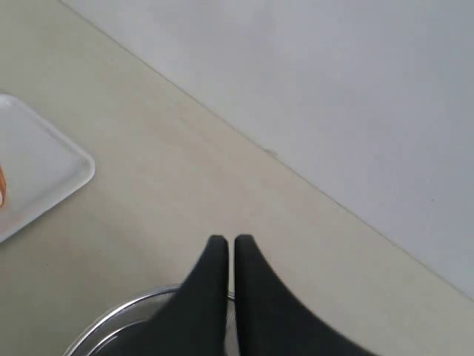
Query: gap between jaw tips and the white tray at (44, 174) in m? Format: JSON
Result: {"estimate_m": 0.347}
